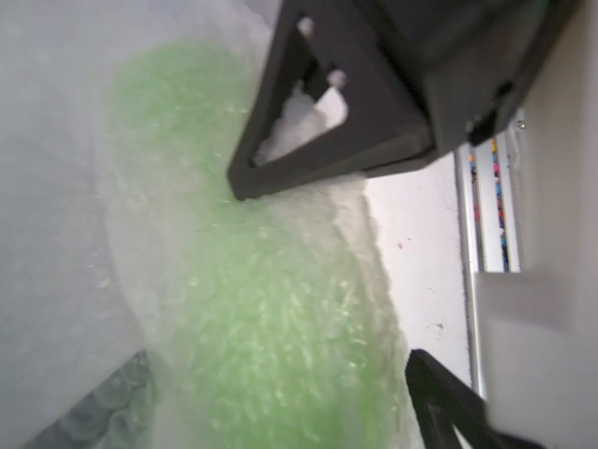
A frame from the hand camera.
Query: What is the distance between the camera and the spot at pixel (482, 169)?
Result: The distance between the lens and the spot at pixel (482, 169) is 27.3 cm.
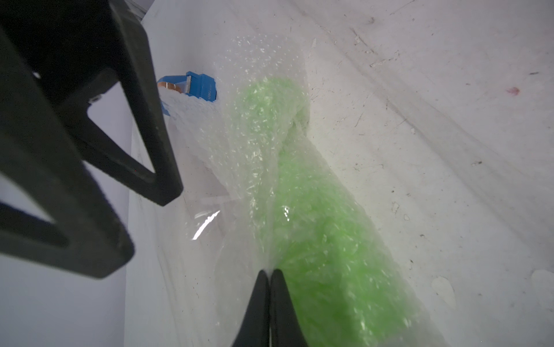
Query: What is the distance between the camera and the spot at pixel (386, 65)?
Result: The distance between the lens and the spot at pixel (386, 65) is 16.9 cm.
